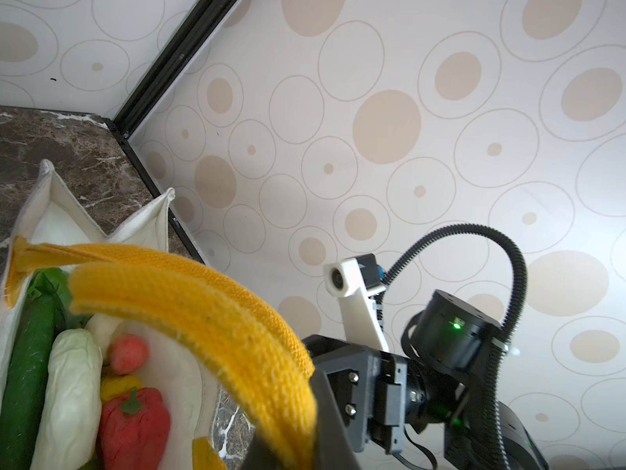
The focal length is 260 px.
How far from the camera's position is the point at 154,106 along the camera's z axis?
536mm

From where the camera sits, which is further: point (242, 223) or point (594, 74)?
point (242, 223)

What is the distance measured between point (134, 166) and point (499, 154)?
647mm

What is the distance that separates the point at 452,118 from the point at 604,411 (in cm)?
52.1

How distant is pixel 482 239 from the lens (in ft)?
1.445

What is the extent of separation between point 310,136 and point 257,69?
0.147 meters

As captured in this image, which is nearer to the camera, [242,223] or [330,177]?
[330,177]

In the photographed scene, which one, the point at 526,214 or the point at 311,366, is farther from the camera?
the point at 526,214

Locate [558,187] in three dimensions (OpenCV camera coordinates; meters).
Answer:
(0.348, -0.063, 0.397)

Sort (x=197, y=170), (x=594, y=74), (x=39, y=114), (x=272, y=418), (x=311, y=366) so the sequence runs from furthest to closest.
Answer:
1. (x=197, y=170)
2. (x=39, y=114)
3. (x=594, y=74)
4. (x=311, y=366)
5. (x=272, y=418)

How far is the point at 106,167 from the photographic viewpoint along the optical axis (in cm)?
45.5

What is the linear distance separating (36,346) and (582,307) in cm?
70.8

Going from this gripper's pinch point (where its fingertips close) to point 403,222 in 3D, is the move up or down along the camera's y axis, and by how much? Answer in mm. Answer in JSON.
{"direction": "up", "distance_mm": 72}

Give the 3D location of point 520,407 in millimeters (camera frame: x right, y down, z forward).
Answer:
(377, 296, 504)

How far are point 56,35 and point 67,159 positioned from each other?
16.2 centimetres

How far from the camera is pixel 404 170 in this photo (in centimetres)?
44.5

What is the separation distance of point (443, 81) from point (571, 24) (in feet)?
0.475

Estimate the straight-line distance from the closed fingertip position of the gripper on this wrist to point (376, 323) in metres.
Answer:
0.161

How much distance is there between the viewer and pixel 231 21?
454 mm

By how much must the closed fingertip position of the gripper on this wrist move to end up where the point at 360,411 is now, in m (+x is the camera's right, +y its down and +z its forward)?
(0.040, 0.067, 0.096)

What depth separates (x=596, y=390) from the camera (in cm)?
46.1

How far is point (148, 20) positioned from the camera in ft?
1.329

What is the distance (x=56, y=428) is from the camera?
0.207 metres

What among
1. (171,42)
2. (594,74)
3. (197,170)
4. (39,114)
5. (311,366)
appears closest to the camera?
(311,366)

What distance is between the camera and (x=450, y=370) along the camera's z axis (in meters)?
0.237

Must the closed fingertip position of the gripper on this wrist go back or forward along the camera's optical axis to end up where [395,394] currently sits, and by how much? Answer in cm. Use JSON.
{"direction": "forward", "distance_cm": 10.8}

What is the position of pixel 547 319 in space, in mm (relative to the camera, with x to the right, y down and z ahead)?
(379, 128, 450)
